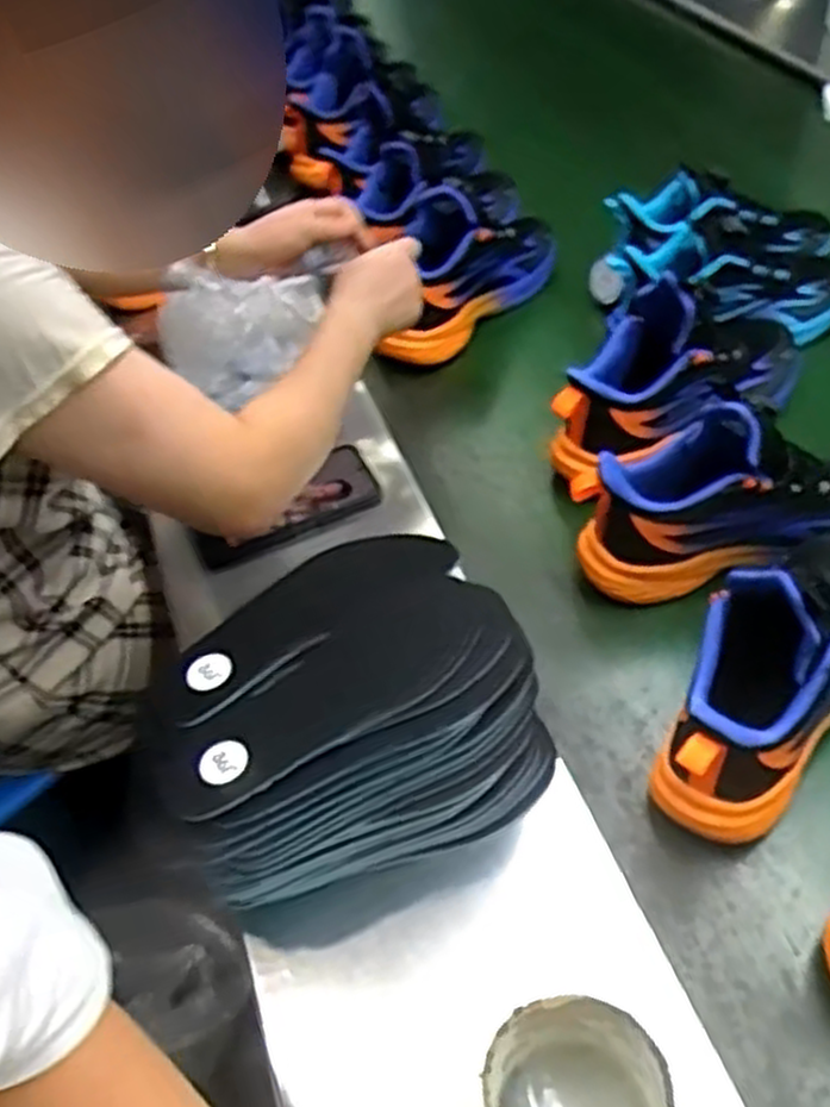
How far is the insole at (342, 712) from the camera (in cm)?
55.3
